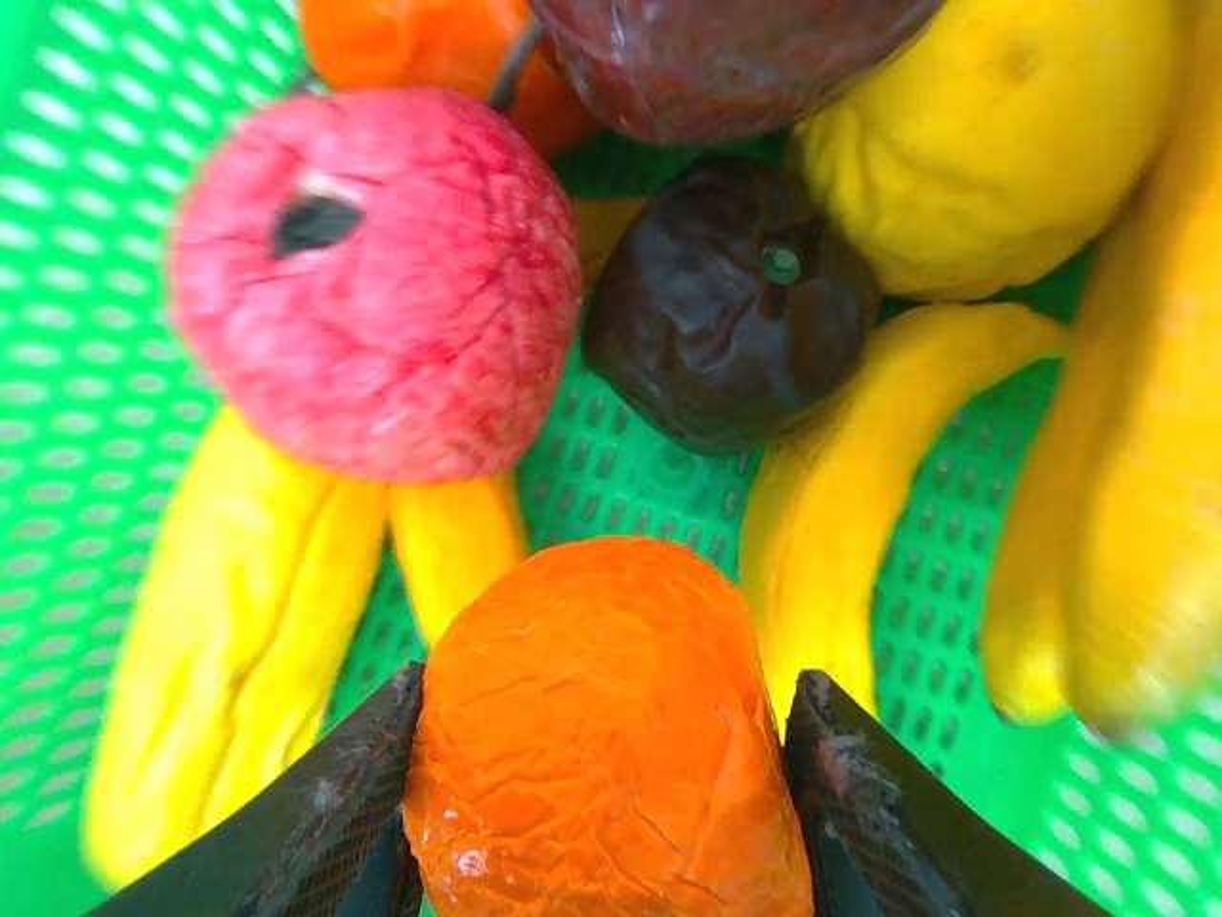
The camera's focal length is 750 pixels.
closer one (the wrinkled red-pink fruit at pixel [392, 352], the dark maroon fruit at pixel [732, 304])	the wrinkled red-pink fruit
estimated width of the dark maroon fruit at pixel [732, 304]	2.1 in
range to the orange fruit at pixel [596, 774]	2.7 in
